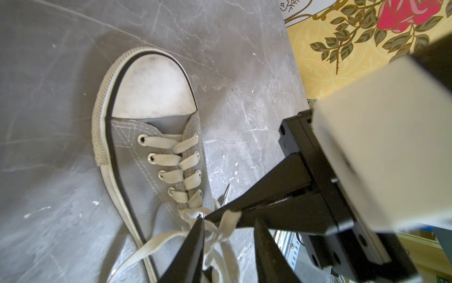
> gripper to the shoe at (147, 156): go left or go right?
Left.
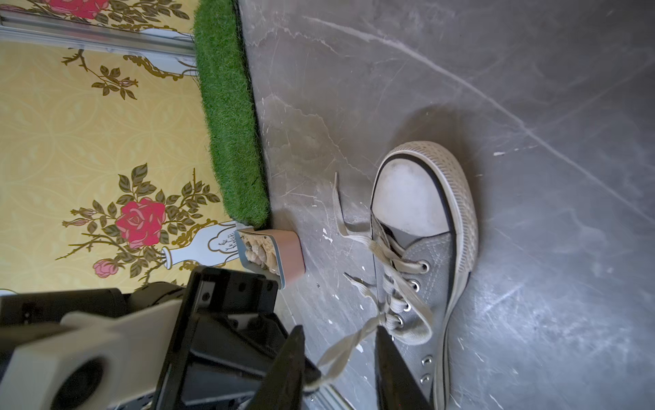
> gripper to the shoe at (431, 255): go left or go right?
Right.
